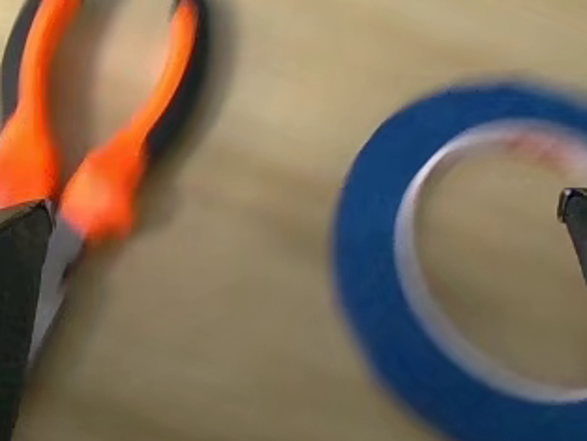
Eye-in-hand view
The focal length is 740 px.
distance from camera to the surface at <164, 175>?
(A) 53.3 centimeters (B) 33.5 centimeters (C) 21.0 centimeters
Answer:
C
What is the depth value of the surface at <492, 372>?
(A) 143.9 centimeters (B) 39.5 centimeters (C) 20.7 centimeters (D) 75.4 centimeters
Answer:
C
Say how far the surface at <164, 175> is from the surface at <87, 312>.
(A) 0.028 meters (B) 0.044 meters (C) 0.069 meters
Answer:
B
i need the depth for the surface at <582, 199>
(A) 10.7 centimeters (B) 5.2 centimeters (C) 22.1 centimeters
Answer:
A
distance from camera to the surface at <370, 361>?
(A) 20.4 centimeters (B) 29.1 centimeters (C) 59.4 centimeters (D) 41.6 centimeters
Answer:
A
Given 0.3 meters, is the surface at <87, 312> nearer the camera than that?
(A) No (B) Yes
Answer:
B
